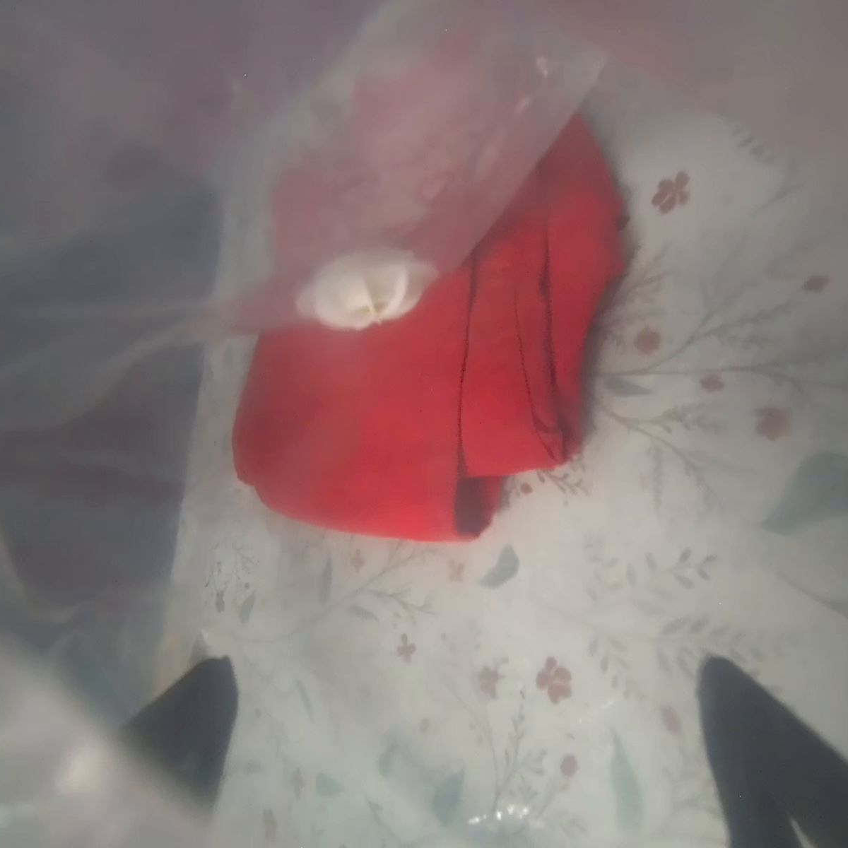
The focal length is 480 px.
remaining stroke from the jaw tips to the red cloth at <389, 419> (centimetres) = 16
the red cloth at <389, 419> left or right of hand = left
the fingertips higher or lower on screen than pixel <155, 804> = higher
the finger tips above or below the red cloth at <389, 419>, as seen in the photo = below
